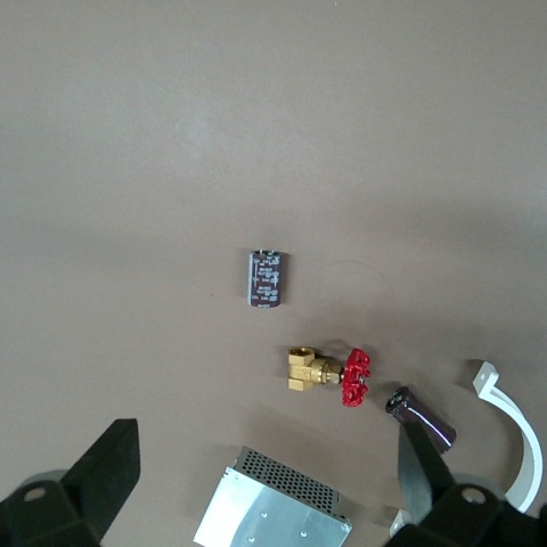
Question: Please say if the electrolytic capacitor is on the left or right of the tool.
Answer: left

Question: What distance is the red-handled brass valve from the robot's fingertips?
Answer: 0.232 metres

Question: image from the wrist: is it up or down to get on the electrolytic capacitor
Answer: up

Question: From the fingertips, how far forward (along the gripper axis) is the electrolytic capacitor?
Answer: 0.221 metres

